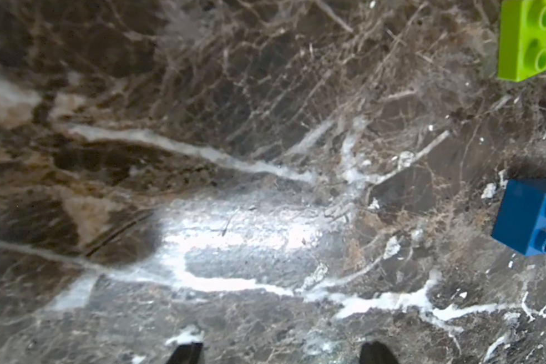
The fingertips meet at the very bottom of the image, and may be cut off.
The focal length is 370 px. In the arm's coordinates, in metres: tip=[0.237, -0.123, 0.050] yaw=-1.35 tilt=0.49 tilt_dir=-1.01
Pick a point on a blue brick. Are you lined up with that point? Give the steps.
Blue brick: pixel (541, 215)
Spot straight below the gripper: (226, 267)
Gap right in the image: about 0.153 m
Gap up in the image: about -0.007 m (measured in the arm's xy plane; from this camera angle, the point appears above the landing spot)
Image right, in the arm's axes = (cos(yaw), sin(yaw)) = (cos(-1.35), sin(-1.35)) = (0.219, -0.976)
Image up, in the arm's axes = (-sin(yaw), cos(yaw)) = (0.976, 0.219)
Move = gap right * image right + gap up * image up = 0.153 * (0.219, -0.976) + (-0.007) * (0.976, 0.219) = (0.027, -0.151) m
New position = tip + move = (0.237, -0.123) + (0.027, -0.151) = (0.264, -0.274) m
Distance to move = sqrt(0.027^2 + (-0.151)^2) = 0.153 m
Lined up (within 0.02 m)? 0.153 >= 0.02, so no
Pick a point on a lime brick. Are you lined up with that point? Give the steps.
Lime brick: pixel (544, 29)
Spot straight below the gripper: (226, 267)
Gap right in the image: about 0.137 m
Gap up in the image: about 0.075 m
Image right, in the arm's axes = (cos(yaw), sin(yaw)) = (cos(-1.35), sin(-1.35)) = (0.219, -0.976)
Image up, in the arm's axes = (-sin(yaw), cos(yaw)) = (0.976, 0.219)
Move = gap right * image right + gap up * image up = 0.137 * (0.219, -0.976) + 0.075 * (0.976, 0.219) = (0.103, -0.117) m
New position = tip + move = (0.237, -0.123) + (0.103, -0.117) = (0.340, -0.240) m
Distance to move = sqrt(0.103^2 + (-0.117)^2) = 0.156 m
Lined up (within 0.02 m)? 0.156 >= 0.02, so no
